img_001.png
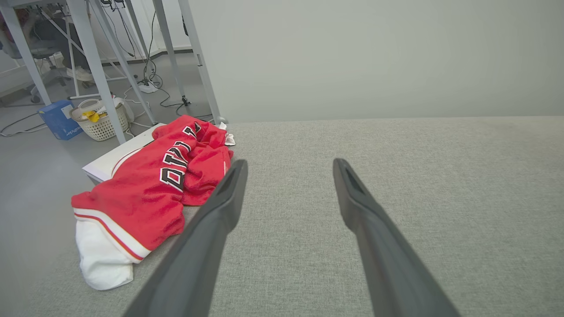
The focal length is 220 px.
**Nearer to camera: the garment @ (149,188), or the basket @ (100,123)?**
the garment

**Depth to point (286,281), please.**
0.199 meters

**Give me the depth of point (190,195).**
0.282 meters

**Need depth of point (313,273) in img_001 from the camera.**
0.201 meters

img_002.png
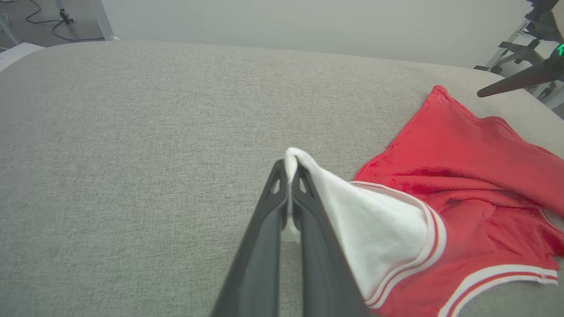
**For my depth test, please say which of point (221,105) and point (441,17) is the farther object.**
point (441,17)

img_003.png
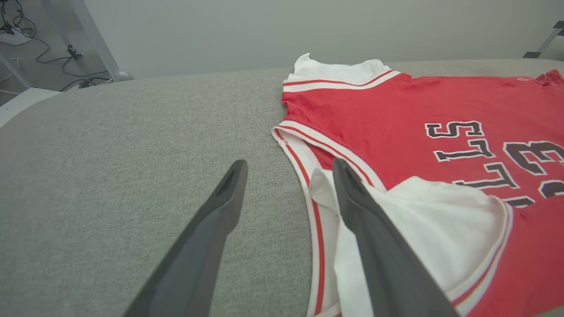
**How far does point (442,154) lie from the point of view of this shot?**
0.193 meters

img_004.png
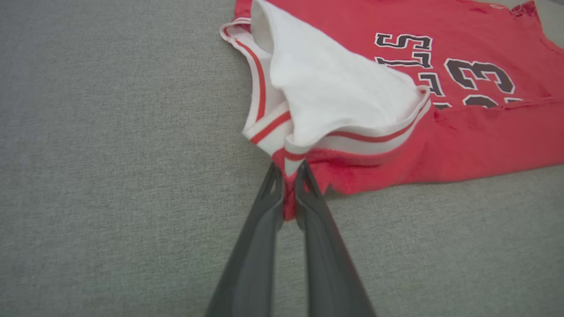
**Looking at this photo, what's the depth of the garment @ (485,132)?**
0.187 meters

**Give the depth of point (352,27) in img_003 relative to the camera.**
0.468 meters

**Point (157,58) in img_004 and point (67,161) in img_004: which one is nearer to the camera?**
point (67,161) in img_004

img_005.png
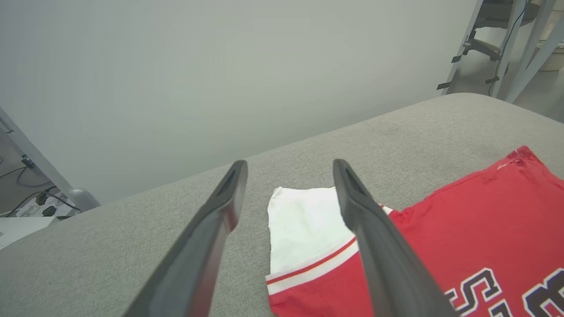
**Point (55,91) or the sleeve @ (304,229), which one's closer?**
the sleeve @ (304,229)

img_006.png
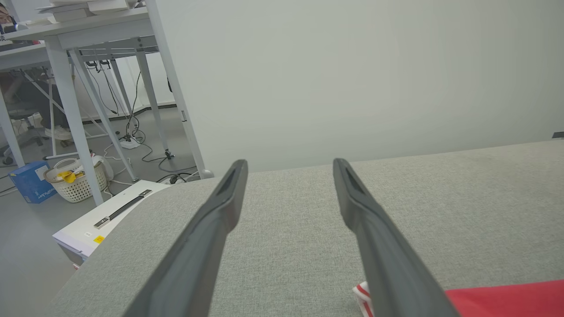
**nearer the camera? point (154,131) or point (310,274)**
point (310,274)

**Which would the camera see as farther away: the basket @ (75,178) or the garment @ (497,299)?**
the basket

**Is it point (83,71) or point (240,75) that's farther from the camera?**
point (83,71)

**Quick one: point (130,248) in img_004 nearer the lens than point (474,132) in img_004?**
yes

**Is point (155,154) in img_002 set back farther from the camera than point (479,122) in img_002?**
no

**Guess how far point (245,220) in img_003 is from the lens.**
0.149 meters

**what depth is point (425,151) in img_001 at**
0.319 meters

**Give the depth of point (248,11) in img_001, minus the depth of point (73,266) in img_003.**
0.386 meters

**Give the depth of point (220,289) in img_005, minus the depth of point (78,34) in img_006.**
-0.439 meters

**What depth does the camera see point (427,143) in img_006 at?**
0.618 meters

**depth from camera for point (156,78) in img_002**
0.268 meters

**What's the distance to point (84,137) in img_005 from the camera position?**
0.429 meters

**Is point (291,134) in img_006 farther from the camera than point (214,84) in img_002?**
yes

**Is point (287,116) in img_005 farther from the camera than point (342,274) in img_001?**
yes

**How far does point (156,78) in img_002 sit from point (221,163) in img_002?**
0.158 meters

